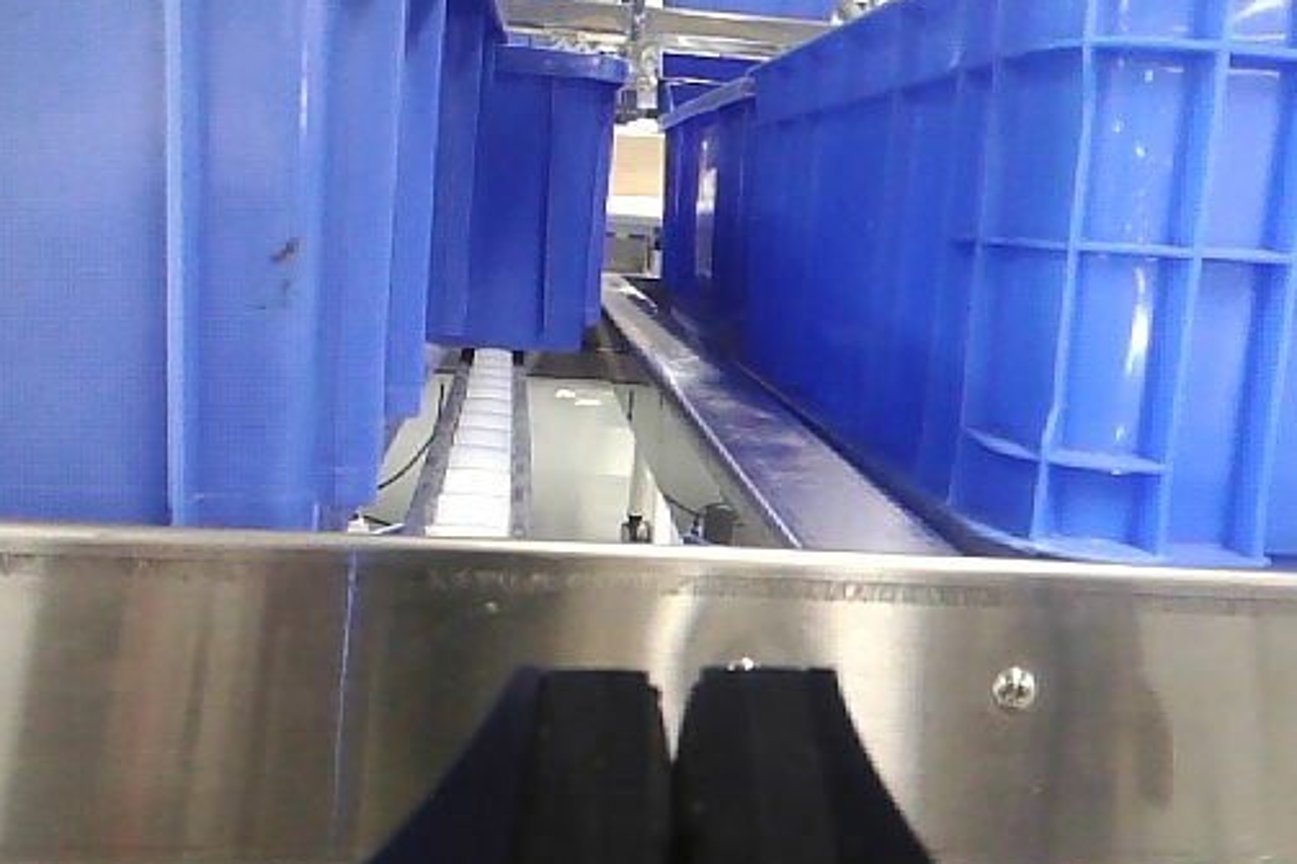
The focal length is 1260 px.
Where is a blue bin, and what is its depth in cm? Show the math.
Location: (514, 287)
Edge pixels: (508, 346), (543, 49)
Size in the image = √((543 - 508)² + (346 - 49)²) = 299 px
Actual size ≈ 18.9 cm
Depth = focal length × actual size / size in the image = 1260 × 18.9 / 299 = 79.6 cm
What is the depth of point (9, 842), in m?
0.240
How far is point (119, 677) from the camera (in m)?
0.239
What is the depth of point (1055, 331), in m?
0.330
